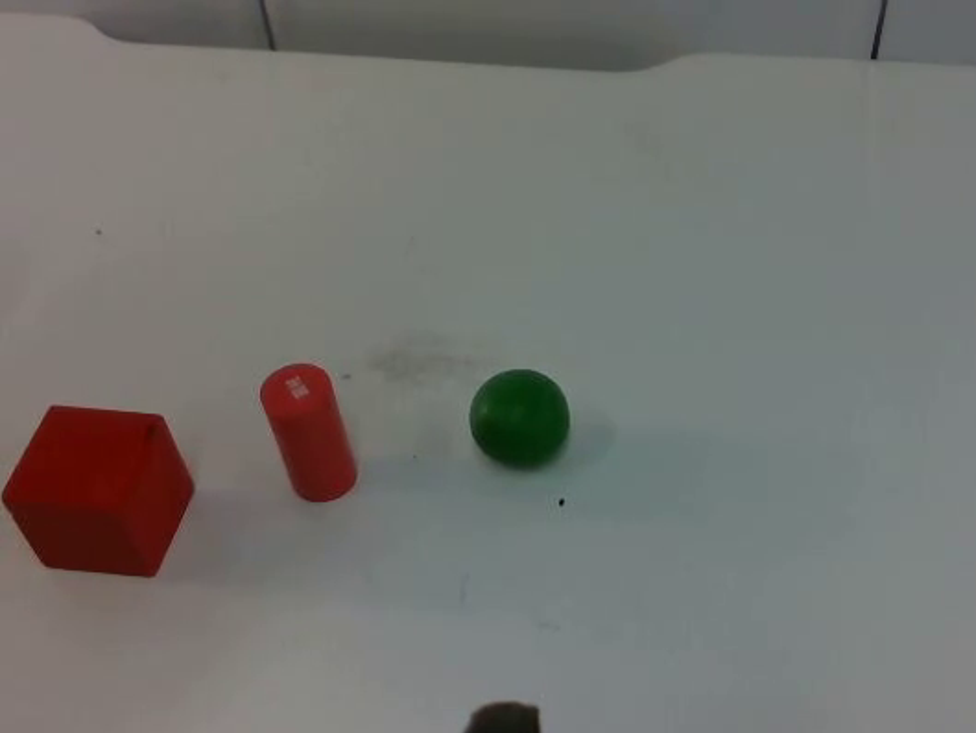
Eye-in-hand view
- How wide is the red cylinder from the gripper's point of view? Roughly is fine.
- Roughly 0.03 m
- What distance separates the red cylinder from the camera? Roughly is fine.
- Roughly 0.47 m
